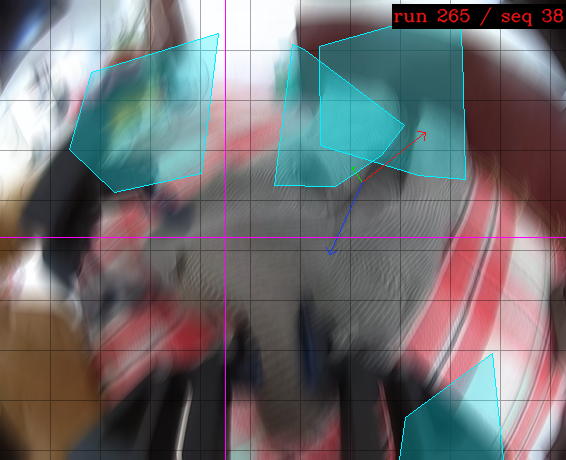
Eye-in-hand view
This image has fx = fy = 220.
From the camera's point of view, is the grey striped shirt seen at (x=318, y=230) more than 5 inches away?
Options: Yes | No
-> Yes
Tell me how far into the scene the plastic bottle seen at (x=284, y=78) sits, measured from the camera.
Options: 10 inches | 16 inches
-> 16 inches
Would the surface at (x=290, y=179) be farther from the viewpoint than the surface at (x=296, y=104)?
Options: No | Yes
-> No
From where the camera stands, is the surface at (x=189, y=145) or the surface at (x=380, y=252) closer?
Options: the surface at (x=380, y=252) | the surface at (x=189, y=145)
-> the surface at (x=380, y=252)
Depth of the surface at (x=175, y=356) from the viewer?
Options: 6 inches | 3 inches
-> 6 inches
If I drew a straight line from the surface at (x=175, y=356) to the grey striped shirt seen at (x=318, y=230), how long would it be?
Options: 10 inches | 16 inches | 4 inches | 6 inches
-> 6 inches
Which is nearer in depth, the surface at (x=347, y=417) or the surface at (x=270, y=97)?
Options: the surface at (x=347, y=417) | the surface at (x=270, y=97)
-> the surface at (x=347, y=417)
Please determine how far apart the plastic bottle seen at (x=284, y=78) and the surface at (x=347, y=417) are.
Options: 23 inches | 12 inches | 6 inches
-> 23 inches
